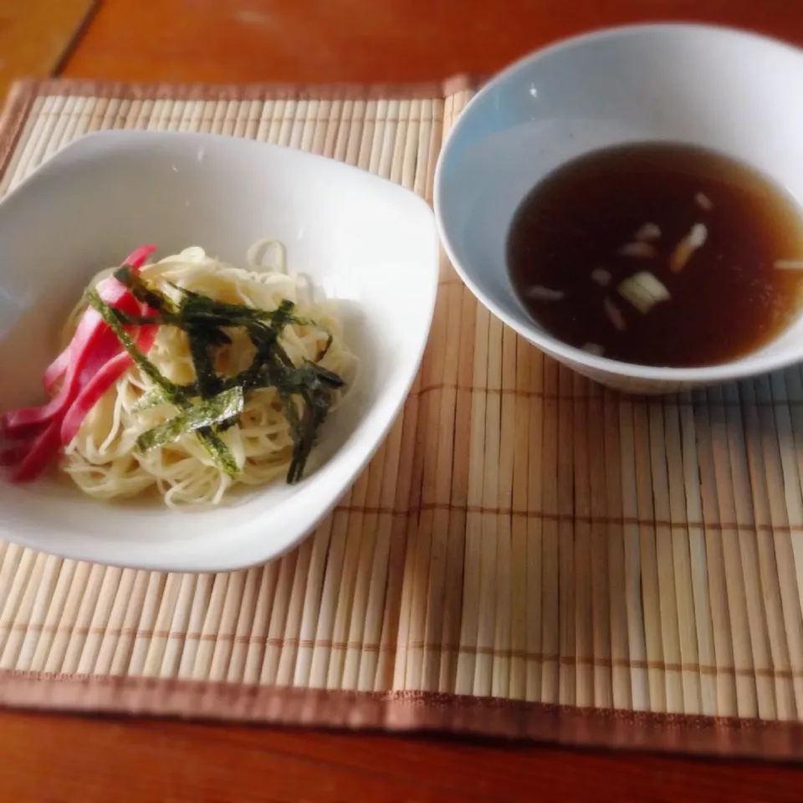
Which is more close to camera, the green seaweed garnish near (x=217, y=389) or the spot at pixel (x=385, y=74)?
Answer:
the green seaweed garnish near (x=217, y=389)
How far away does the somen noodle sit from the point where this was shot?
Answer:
roughly 45.4 centimeters
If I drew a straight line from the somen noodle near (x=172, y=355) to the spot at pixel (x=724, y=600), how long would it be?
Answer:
roughly 22.9 centimeters
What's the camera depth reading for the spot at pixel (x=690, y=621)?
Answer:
roughly 41.7 centimeters
